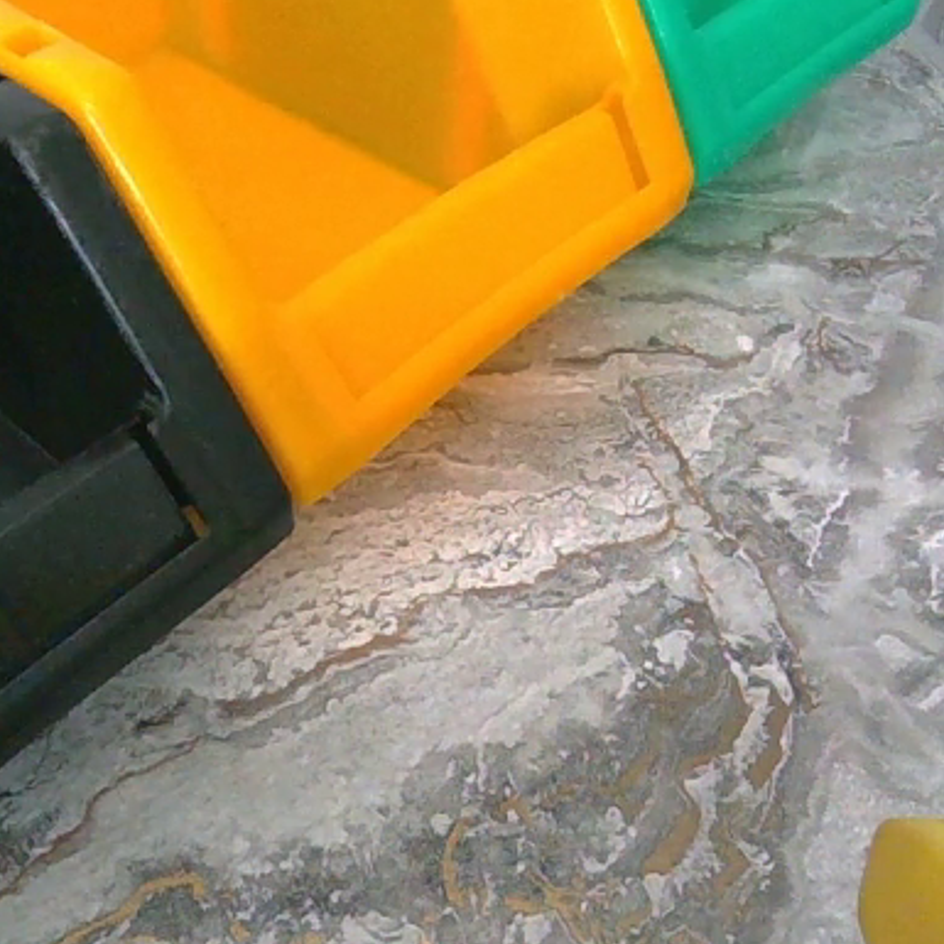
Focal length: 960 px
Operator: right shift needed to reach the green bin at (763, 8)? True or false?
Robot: true
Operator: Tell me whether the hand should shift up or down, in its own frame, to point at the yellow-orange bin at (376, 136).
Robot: up
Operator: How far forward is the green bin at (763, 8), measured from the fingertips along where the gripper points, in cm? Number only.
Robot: 18.1
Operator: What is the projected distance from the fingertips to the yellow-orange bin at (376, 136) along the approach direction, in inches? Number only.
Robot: 7.8
